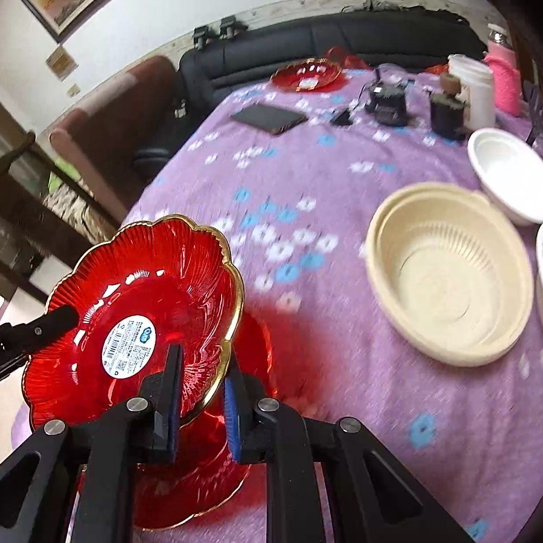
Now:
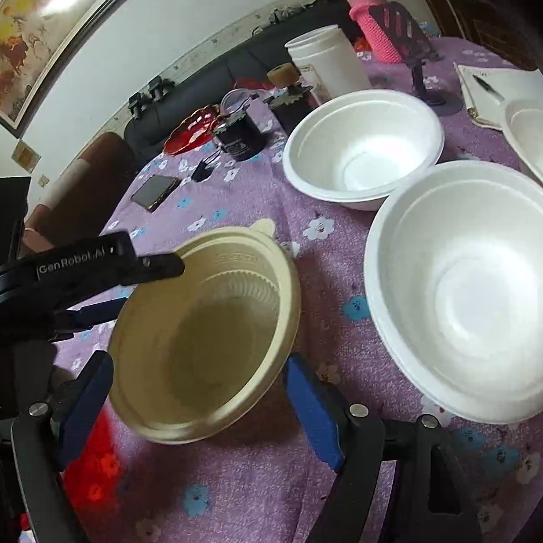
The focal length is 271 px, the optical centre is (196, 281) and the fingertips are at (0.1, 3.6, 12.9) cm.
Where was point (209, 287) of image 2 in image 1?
[420, 229]
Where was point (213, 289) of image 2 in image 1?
[422, 232]
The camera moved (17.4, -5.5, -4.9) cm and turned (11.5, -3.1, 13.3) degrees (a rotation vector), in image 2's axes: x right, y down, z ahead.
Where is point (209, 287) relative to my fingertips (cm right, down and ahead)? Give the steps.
Same point in image 1: (420, 229)
Lens distortion: too large to triangulate
Estimated depth ~ 21.0 cm
Right of the camera = (x - centre x) * depth / focal length = (209 - 196) * 21.0 / 271 = 1.0 cm
Down from the camera = (y - centre y) * depth / focal length = (287 - 281) * 21.0 / 271 = 0.5 cm
From the fingertips = (right, down, depth) - fingertips = (1.0, 0.5, 21.0) - (0.1, 3.6, 12.9) = (0.9, -3.1, 8.1) cm
Would the fingertips close on that exact spot? no
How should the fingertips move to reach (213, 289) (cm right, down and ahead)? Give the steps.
Same point in image 1: (422, 232)
Lens distortion: too large to triangulate
Estimated depth ~ 20.7 cm
Right of the camera = (x - centre x) * depth / focal length = (213 - 196) * 20.7 / 271 = 1.3 cm
Down from the camera = (y - centre y) * depth / focal length = (289 - 281) * 20.7 / 271 = 0.6 cm
From the fingertips = (right, down, depth) - fingertips = (1.3, 0.6, 20.7) - (0.1, 3.6, 12.9) = (1.2, -3.0, 7.8) cm
Would the fingertips close on that exact spot? no
